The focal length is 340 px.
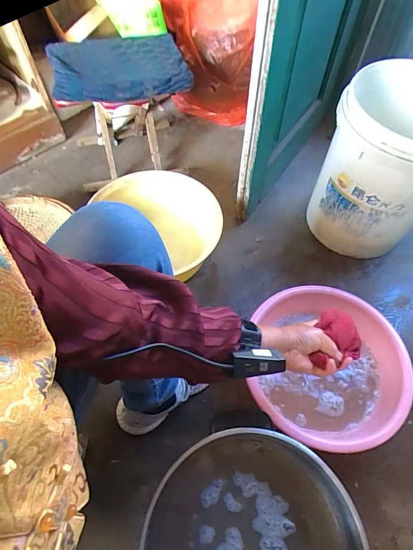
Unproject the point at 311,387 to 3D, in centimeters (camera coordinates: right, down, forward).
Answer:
(21.9, 23.4, 69.8)

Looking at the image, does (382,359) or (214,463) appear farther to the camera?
(382,359)

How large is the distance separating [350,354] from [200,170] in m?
0.715

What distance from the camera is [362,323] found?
28.49 inches

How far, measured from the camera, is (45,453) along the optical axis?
221 mm

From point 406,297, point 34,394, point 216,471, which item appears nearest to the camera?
point 34,394

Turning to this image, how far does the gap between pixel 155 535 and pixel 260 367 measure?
0.345 meters

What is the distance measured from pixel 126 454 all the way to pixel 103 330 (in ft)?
1.516

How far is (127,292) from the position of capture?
13.91 inches

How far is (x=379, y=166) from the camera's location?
0.651 m

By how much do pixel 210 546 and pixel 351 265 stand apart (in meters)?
0.685

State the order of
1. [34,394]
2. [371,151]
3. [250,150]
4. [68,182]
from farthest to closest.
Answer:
[68,182]
[250,150]
[371,151]
[34,394]

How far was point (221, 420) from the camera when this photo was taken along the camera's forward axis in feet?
1.795

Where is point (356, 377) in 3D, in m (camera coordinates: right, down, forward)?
(0.316, 0.217, 0.705)

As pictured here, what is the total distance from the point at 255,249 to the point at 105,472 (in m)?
0.615

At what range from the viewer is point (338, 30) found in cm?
100.3

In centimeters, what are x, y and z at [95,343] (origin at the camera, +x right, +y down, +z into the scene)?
(-10.2, 6.3, 30.8)

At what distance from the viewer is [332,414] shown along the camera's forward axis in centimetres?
66.6

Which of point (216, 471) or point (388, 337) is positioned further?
point (388, 337)

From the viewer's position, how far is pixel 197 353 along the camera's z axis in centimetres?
39.8

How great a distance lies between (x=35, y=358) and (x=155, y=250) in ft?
0.678

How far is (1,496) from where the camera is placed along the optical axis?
0.193m

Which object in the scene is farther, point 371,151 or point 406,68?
point 406,68
